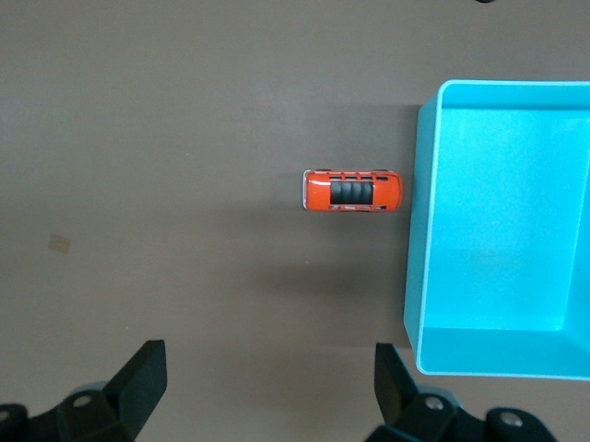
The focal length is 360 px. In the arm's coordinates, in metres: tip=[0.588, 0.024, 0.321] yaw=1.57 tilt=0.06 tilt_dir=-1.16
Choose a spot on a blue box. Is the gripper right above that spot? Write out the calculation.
Blue box: at (499, 281)
Spot straight below the gripper: (299, 233)
Gap right in the image ≈ 0.270 m
Gap up in the image ≈ -0.069 m
Image right, in the arm's axes = (cos(yaw), sin(yaw)) = (cos(1.57), sin(1.57)) = (0.001, 1.000)
Image up, in the arm's axes = (-sin(yaw), cos(yaw)) = (-1.000, 0.001)
Move = gap right * image right + gap up * image up = 0.270 * (0.001, 1.000) + (-0.069) * (-1.000, 0.001) = (0.069, 0.270) m
Goal = tip + move = (0.588, 0.024) + (0.069, 0.270) = (0.657, 0.294) m
Distance to move = sqrt(0.069^2 + 0.270^2) = 0.279 m
Lined up (within 0.02 m)? 0.279 >= 0.02, so no
